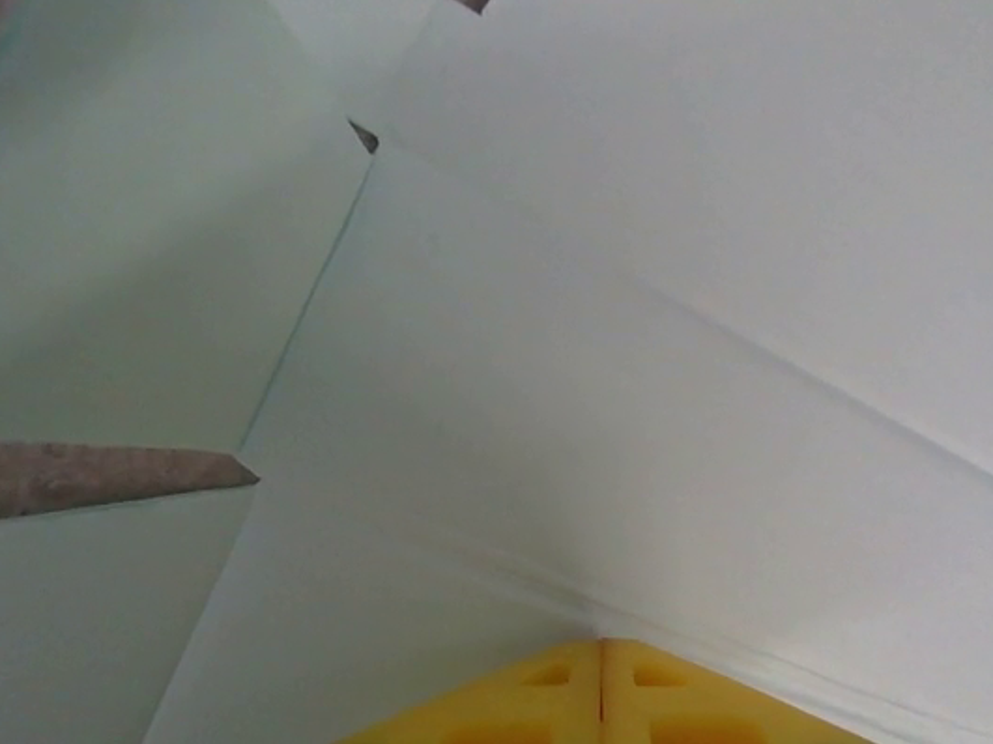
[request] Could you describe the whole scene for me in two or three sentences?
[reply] Pale, whitish sheets that look like paper or thin board cover nearly the whole view, with creases and soft shadows across them. A few gaps between the sheets show a brownish surface underneath. The tips of a yellow gripper poke in at the bottom edge.
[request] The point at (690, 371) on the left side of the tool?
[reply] no
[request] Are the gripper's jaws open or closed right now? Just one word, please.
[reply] Closed
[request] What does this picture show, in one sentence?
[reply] It shows yellow gripper jaws over a surface covered with creased, pale sheets, with a brownish surface peeking through the gaps.
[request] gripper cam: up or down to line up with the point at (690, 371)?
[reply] The gripper should go up.
